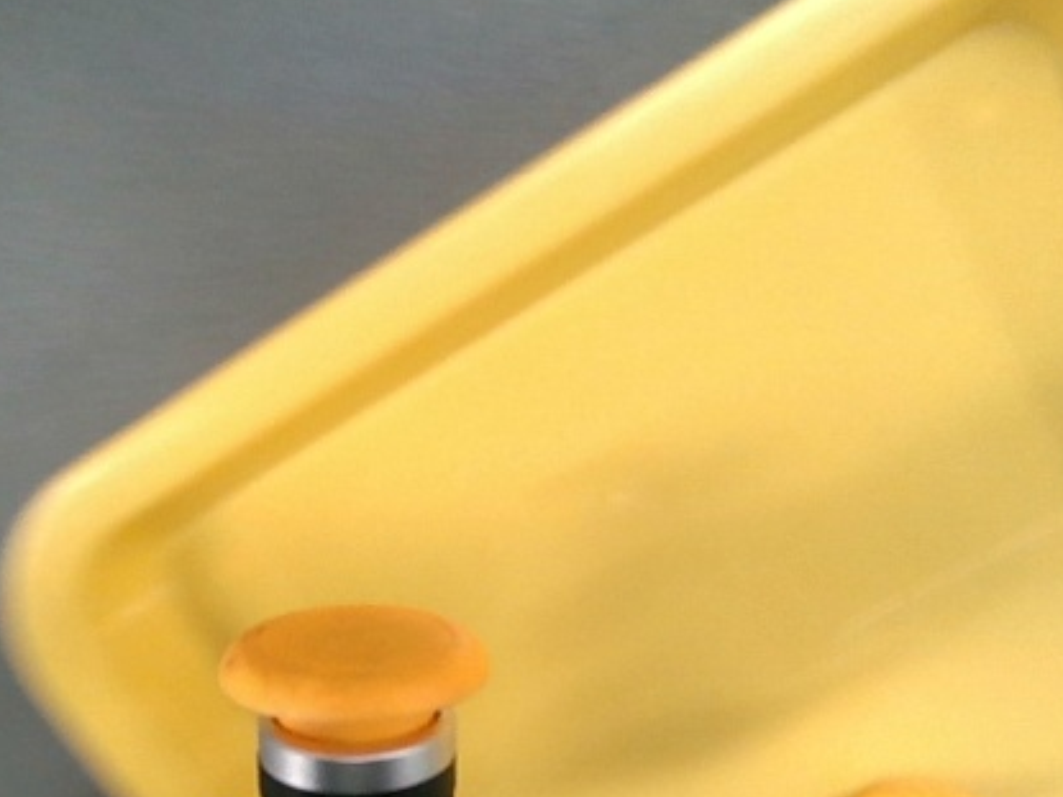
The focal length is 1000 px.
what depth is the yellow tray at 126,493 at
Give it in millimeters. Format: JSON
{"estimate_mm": 202}

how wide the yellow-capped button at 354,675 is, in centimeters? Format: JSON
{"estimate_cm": 3.8}

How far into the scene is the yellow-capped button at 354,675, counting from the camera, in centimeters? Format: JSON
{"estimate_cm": 13.6}

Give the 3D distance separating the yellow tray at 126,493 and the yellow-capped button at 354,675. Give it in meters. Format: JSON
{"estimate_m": 0.087}

